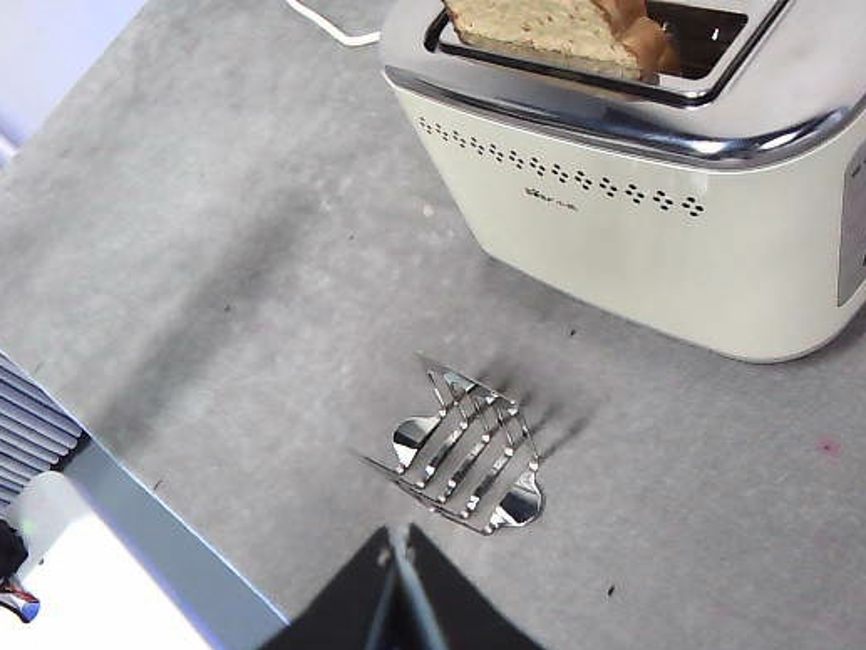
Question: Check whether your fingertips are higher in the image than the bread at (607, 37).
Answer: No

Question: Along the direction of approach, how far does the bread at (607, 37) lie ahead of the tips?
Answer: About 9.4 inches

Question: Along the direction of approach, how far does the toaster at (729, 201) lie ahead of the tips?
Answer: About 8.2 inches

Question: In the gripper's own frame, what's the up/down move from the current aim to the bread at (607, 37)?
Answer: Up: 3.9 inches

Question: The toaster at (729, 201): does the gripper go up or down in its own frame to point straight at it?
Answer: Up

